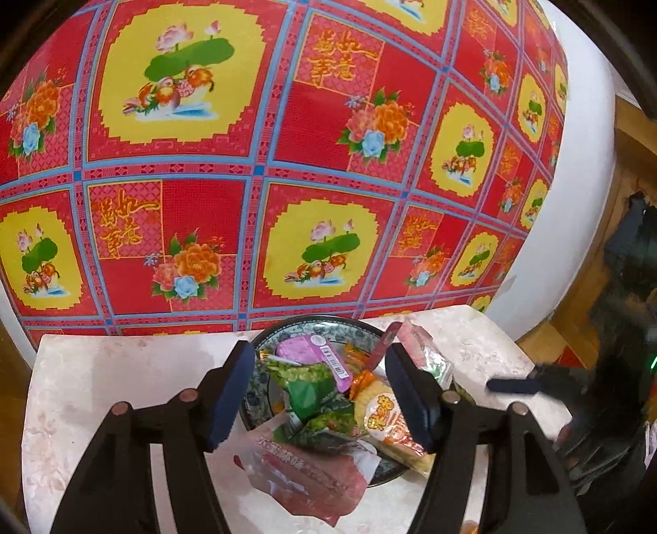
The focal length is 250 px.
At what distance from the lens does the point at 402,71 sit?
0.15 meters

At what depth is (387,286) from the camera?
0.31 meters

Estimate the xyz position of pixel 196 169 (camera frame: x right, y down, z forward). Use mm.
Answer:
(-88, -80, 154)

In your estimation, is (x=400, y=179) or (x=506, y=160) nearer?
(x=400, y=179)

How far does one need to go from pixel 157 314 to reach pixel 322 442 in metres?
0.20

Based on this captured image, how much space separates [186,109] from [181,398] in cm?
17.0

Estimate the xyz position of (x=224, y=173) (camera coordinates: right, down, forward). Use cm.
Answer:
(-6.9, -7.8, 16.4)

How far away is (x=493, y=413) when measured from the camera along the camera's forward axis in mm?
63

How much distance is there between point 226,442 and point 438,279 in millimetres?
348

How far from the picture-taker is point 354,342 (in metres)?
0.26

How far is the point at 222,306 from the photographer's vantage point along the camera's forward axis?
0.24m

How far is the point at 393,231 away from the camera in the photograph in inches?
10.32

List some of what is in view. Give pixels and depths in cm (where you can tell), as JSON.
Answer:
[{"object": "dark patterned bowl", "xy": [316, 327], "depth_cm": 25.9}, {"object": "pale marble table", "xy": [103, 390]}]

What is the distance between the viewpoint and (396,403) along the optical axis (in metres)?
0.15

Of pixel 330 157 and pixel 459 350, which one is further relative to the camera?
pixel 459 350

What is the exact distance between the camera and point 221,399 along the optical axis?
7.8 centimetres

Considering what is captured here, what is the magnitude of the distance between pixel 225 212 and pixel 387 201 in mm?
152

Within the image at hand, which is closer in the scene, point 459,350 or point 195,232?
point 195,232
